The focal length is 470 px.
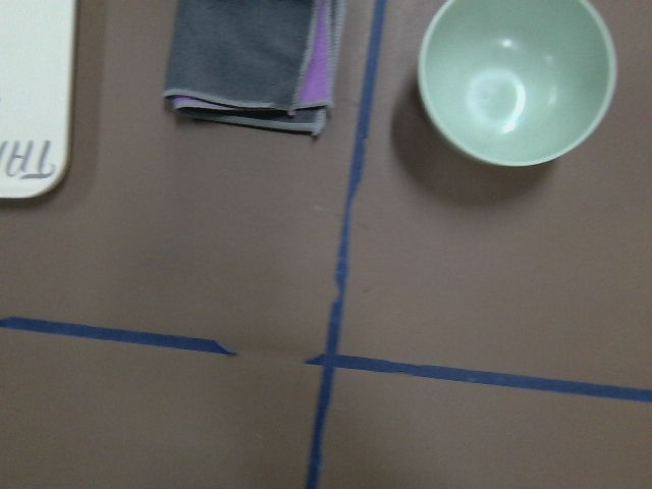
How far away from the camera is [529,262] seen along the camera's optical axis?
0.390 meters

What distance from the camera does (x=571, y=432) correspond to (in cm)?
38.8

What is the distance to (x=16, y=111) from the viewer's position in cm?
37.9

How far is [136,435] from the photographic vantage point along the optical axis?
38.2 cm

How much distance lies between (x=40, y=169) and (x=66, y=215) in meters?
0.041

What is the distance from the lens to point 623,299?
39.0 centimetres

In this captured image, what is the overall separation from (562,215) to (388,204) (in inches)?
5.71

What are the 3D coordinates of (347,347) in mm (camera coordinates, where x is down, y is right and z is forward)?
(86, 17, 387)

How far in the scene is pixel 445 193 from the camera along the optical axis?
390mm

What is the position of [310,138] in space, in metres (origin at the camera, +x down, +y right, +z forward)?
(-0.087, -0.014, 0.389)

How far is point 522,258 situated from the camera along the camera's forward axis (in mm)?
390

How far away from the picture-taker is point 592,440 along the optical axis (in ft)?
1.272

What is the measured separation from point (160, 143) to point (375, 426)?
0.292m

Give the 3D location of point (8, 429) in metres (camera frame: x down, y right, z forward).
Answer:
(0.151, -0.258, 0.379)

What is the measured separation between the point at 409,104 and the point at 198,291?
23.3cm

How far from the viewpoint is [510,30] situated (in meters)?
0.379

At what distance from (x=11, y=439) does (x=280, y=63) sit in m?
0.372

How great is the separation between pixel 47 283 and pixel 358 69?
30.9 cm
